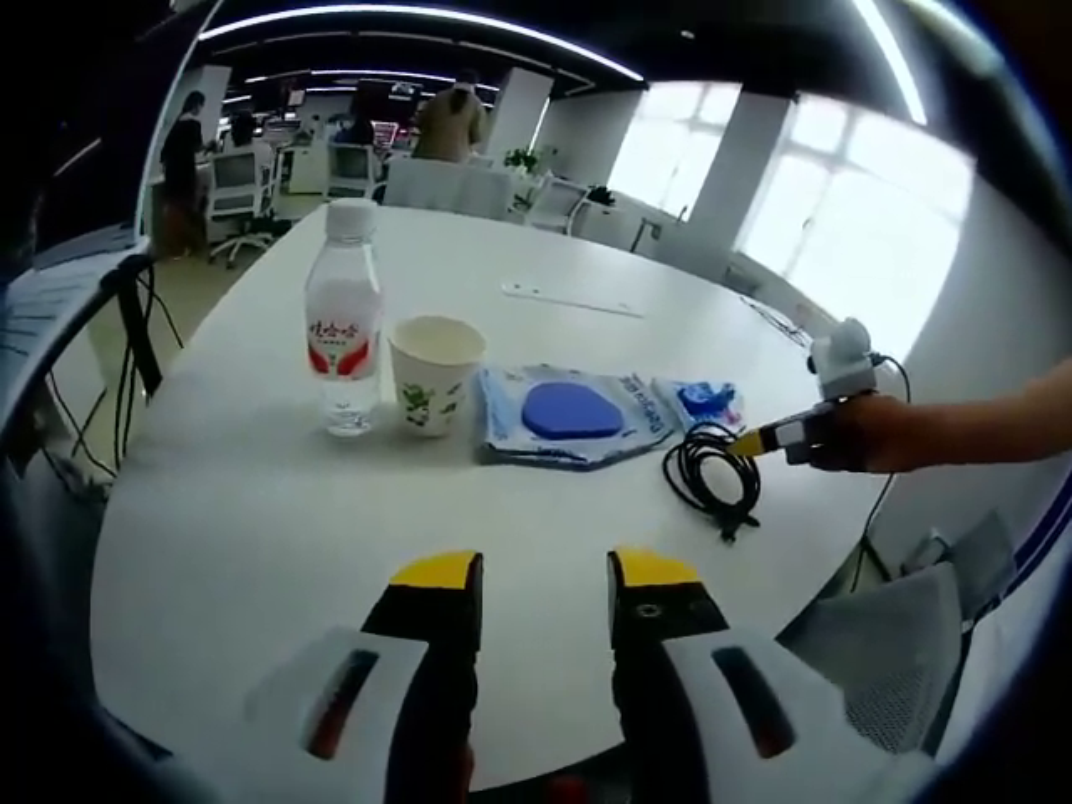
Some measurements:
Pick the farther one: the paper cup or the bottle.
the paper cup
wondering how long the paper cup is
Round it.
approximately 4 in
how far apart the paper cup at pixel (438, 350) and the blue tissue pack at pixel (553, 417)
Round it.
approximately 5 in
